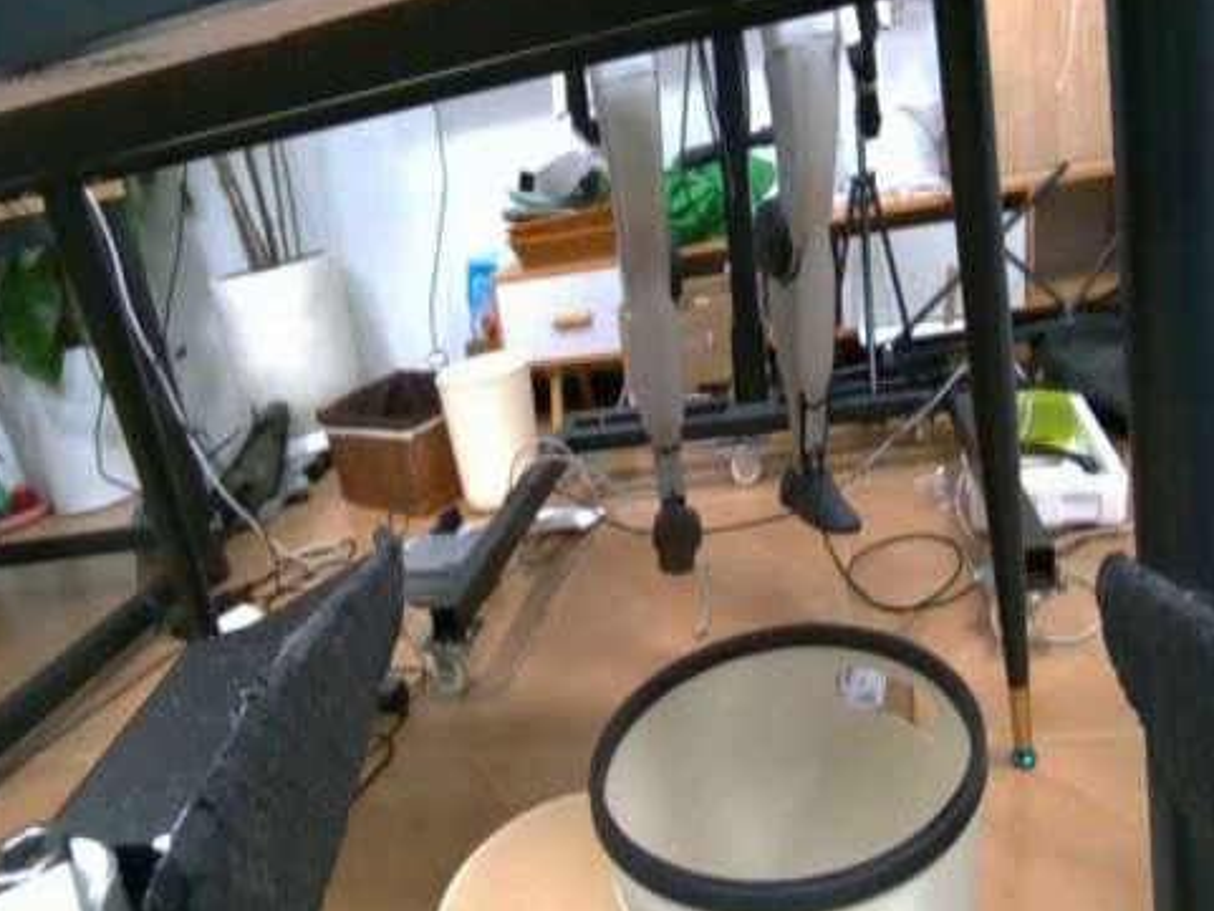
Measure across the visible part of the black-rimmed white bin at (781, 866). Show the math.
Real size ≈ 18.1 cm
Endpoints: (614, 866), (975, 866)
Size in the image = 975 − 614 = 361 px
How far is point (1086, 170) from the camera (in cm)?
199.2
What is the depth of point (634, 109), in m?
1.064
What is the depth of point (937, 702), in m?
0.495
